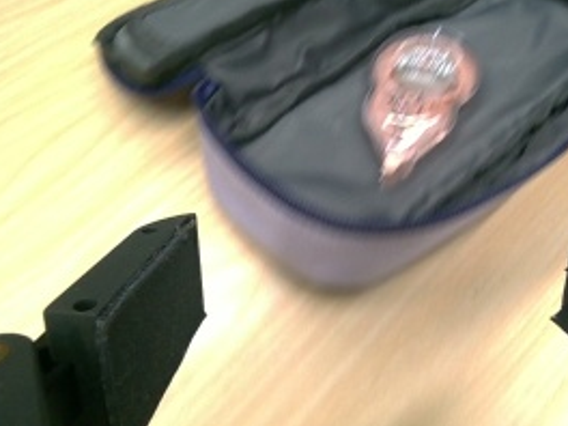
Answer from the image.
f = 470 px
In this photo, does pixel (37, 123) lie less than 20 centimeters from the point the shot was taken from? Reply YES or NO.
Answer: NO
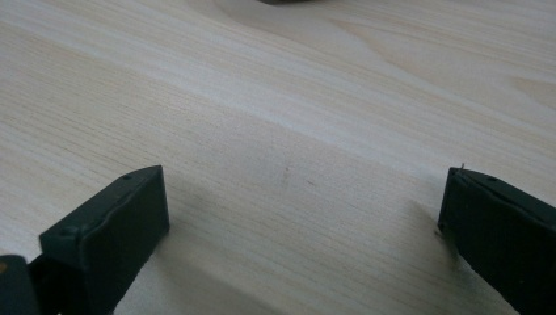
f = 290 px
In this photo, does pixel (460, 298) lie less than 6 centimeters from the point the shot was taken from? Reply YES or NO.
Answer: NO
